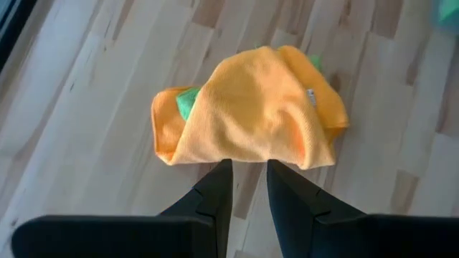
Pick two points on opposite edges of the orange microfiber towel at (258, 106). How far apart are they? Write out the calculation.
True size: about 24.7 cm
Edges: (153, 103), (344, 109)
Size in the image = sqrt((344 - 153)^2 + (109 - 103)^2) = 191 px
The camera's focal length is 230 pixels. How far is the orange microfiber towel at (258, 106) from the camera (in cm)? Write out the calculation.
Distance from the camera = focal length * true size / size in the image = 230 * 24.7 / 191 = 29.7 cm
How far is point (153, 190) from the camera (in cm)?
31.7
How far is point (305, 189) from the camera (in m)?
0.074
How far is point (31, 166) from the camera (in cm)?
32.1
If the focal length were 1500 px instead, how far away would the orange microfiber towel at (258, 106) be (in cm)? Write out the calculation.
Distance from the camera = focal length * true size / size in the image = 1500 * 24.7 / 191 = 194.0 cm
